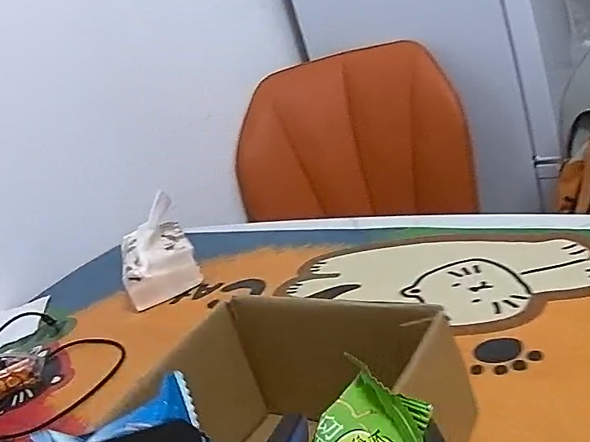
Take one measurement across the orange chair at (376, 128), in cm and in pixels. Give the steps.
True size: about 46.4 cm
Edges: (239, 135), (468, 125)
Size in pixels = sqrt((468 - 239)^2 + (135 - 125)^2) = 229 px
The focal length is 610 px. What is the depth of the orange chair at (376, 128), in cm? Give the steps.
Distance from the camera = focal length * true size / size in pixels = 610 * 46.4 / 229 = 123.6 cm
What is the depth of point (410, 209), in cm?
123.7
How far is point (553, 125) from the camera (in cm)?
116.6
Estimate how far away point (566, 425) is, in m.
0.357
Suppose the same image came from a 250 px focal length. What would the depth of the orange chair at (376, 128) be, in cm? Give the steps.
Distance from the camera = focal length * true size / size in pixels = 250 * 46.4 / 229 = 50.7 cm
